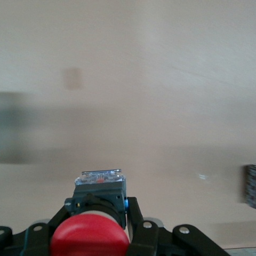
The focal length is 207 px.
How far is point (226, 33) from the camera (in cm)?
27.8
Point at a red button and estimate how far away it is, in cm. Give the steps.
Pixel: (89, 238)
Edges: (54, 233), (125, 233)
Span in the image = 125 - 54 = 71 px
Actual span ≈ 3.5 cm
Depth = focal length × actual span / span in the image = 207 × 3.5 / 71 = 10.2 cm
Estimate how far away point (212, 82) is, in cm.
29.1
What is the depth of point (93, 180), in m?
0.16
